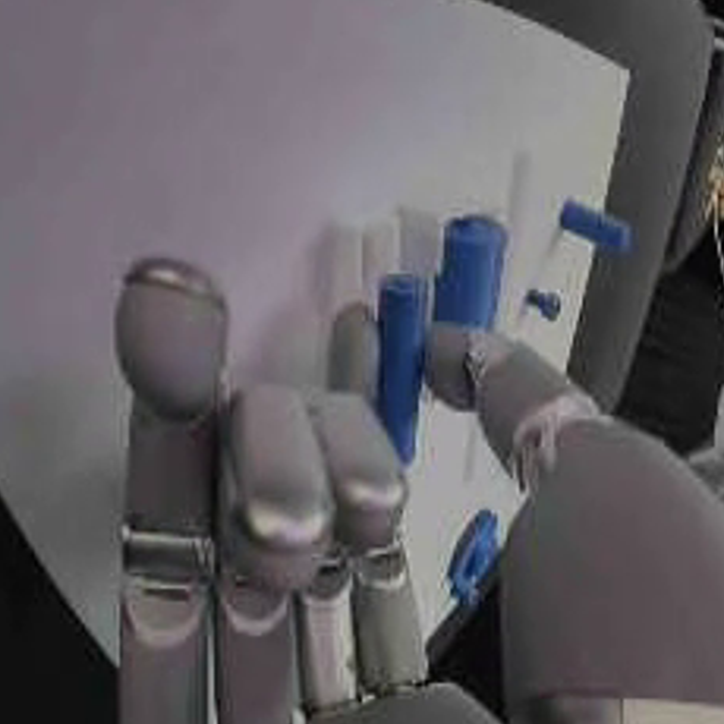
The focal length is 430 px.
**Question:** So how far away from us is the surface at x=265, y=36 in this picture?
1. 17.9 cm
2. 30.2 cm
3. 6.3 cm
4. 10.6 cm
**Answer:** 4

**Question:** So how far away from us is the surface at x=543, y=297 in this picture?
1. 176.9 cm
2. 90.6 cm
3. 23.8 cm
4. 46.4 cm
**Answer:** 3

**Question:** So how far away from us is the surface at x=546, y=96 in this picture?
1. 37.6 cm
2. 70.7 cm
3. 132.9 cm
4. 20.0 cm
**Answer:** 4

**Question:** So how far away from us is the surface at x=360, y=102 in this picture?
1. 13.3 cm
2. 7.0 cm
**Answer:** 1

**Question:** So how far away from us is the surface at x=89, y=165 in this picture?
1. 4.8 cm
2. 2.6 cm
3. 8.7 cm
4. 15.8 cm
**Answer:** 3

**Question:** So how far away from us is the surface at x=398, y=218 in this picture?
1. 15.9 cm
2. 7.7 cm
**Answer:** 1

